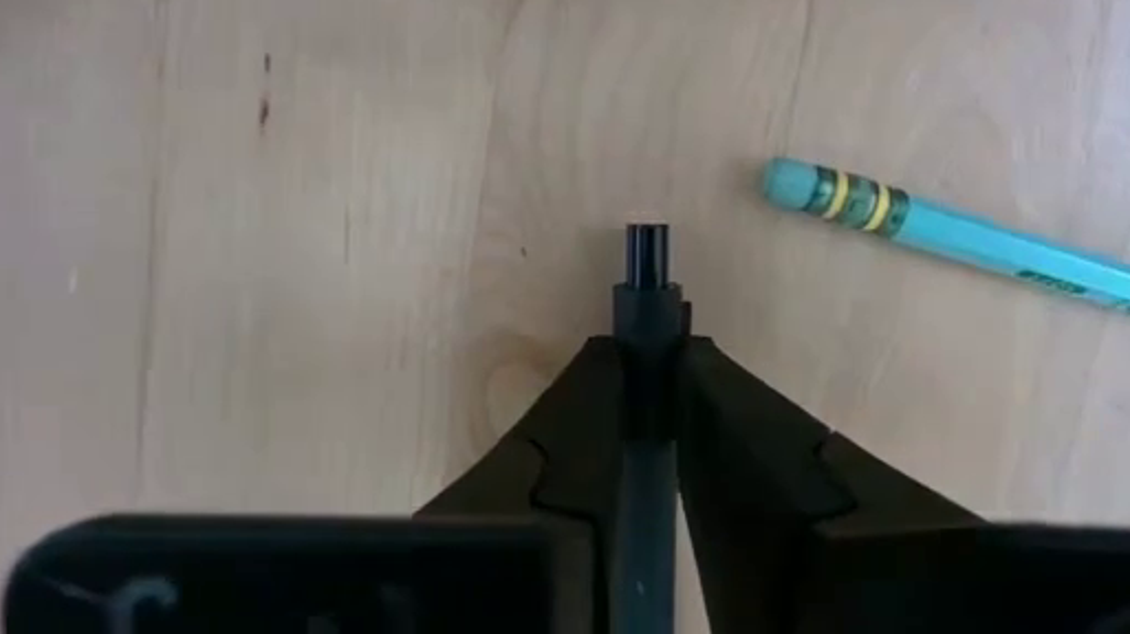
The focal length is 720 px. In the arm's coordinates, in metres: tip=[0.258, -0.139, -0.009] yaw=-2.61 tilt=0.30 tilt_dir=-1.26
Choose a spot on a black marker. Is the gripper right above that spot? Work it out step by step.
Black marker: pixel (646, 274)
Where the gripper would land: (623, 365)
Offset right in the picture ≈ 0.002 m
Offset up in the picture ≈ 0.015 m
Picture right, in the arm's axes = (cos(yaw), sin(yaw)) = (cos(-2.61), sin(-2.61)) = (-0.862, -0.507)
Picture up, in the arm's axes = (-sin(yaw), cos(yaw)) = (0.507, -0.862)
Move = offset right × picture right + offset up × picture up = 0.002 × (-0.862, -0.507) + 0.015 × (0.507, -0.862) = (0.006, -0.014) m
Goal = tip + move = (0.258, -0.139) + (0.006, -0.014) = (0.264, -0.153) m
Length of the move = √(0.006² + (-0.014)²) = 0.015 m
Lined up (within 0.02 m)? 0.015 < 0.02, so yes
